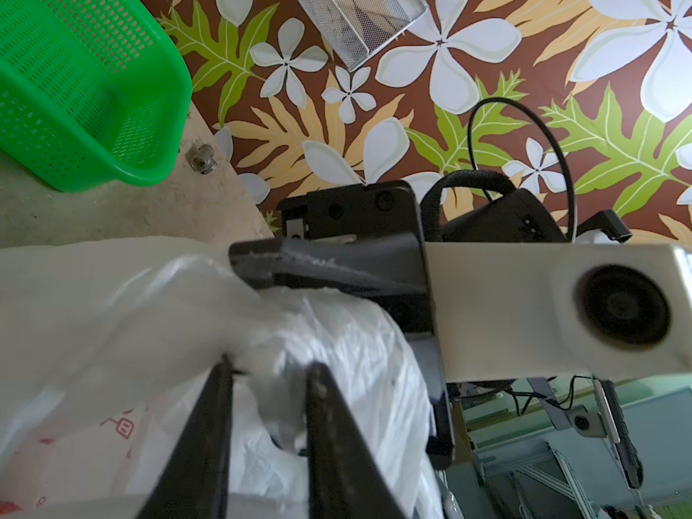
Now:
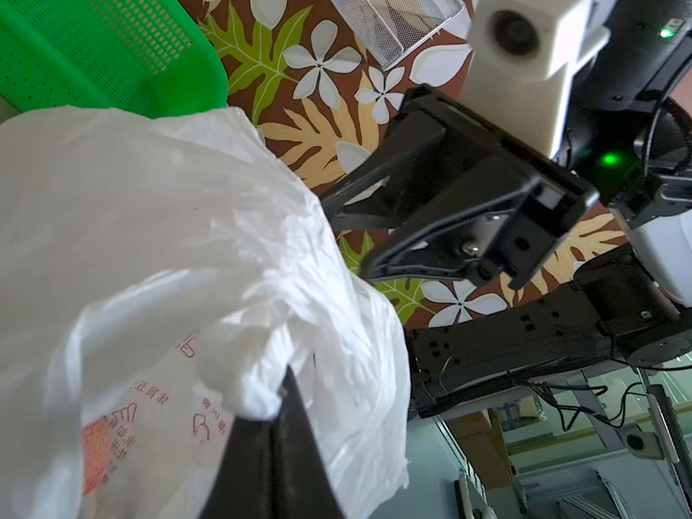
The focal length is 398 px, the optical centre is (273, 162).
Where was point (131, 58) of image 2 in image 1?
[88, 57]
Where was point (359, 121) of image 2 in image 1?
[326, 120]
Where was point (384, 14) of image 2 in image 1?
[350, 14]
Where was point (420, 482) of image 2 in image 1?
hidden
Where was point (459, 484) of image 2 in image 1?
hidden
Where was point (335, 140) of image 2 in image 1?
[302, 139]
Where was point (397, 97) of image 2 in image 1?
[363, 96]
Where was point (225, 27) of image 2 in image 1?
[190, 22]
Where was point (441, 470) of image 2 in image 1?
hidden
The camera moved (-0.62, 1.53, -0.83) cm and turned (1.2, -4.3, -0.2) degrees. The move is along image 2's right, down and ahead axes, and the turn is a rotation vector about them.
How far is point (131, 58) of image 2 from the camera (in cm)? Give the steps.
Match in image 1: (88, 57)
Lens distortion: small, but non-square pixels can throw off triangulation
Estimated depth ≈ 54.7 cm
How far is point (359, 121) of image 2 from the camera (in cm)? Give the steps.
Match in image 1: (326, 120)
Lens distortion: small
Without the rotation = (326, 120) rotated by (-1.2, 4.3, 0.2) degrees = (357, 128)
Disparity in y = 128 − 121 = 7 px, too small to triangulate
Estimated depth ≈ 75.6 cm
